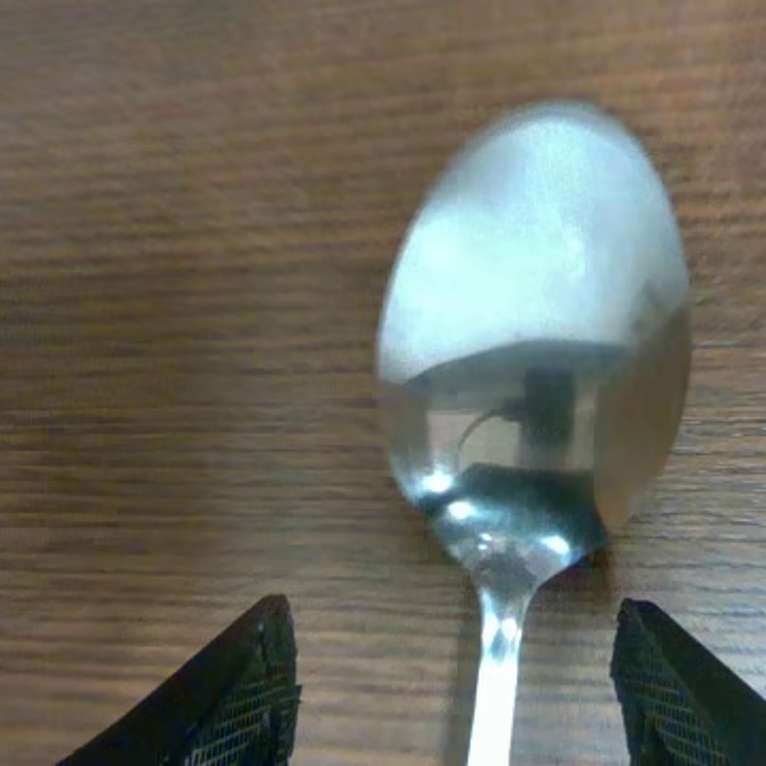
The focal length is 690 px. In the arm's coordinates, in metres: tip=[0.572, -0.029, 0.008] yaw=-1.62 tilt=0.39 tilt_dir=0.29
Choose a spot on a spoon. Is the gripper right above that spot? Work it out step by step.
Spoon: pixel (535, 311)
Going straight down, the gripper lands at: (462, 596)
Gap right in the image: about 0.011 m
Gap up in the image: about 0.044 m
Image right, in the arm's axes = (cos(yaw), sin(yaw)) = (cos(-1.62), sin(-1.62)) = (-0.049, -0.999)
Image up, in the arm's axes = (-sin(yaw), cos(yaw)) = (0.999, -0.049)
Move = gap right * image right + gap up * image up = 0.011 * (-0.049, -0.999) + 0.044 * (0.999, -0.049) = (0.043, -0.013) m
Goal = tip + move = (0.572, -0.029) + (0.043, -0.013) = (0.615, -0.042) m
Distance to move = sqrt(0.043^2 + (-0.013)^2) = 0.045 m
Lined up (within 0.02 m)? 0.045 >= 0.02, so no
